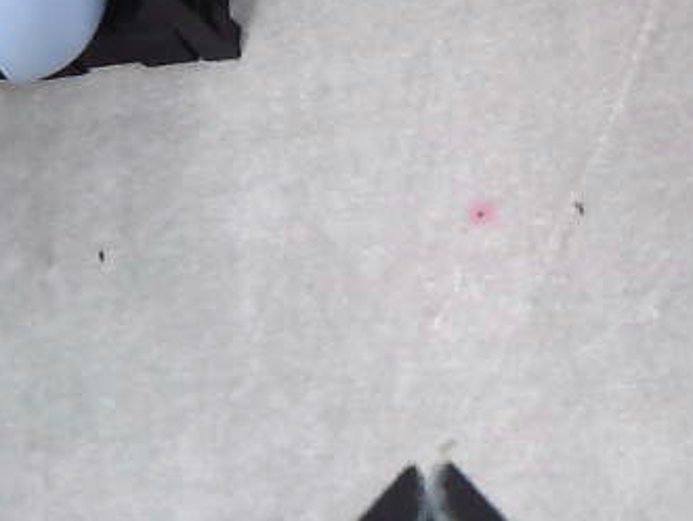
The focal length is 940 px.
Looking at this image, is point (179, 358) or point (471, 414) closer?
point (471, 414)

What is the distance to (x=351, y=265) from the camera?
36.7cm

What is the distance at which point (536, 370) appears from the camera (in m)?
0.337

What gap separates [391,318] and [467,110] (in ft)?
0.279

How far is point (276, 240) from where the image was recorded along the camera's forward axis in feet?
1.243

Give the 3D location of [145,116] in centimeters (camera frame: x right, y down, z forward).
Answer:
(-8.3, -6.0, 40.8)

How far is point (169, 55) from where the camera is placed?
0.399m

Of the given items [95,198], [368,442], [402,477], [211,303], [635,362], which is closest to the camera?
[402,477]

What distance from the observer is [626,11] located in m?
0.351

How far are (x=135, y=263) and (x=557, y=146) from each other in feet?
0.579

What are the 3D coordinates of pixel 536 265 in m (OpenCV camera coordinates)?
(0.070, 0.002, 0.344)

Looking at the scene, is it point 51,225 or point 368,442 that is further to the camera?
point 51,225

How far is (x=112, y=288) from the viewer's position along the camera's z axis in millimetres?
398

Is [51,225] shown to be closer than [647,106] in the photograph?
No

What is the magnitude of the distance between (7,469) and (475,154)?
0.748 ft

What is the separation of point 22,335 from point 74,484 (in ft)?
0.219

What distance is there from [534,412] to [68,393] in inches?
7.47

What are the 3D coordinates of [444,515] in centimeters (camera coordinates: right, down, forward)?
(1.1, 3.0, 11.0)

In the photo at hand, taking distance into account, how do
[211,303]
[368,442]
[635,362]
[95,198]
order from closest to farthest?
[635,362], [368,442], [211,303], [95,198]

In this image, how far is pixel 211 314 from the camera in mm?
382

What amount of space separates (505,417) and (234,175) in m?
0.147

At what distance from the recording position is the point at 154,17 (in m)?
0.376

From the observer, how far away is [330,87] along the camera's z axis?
384 millimetres
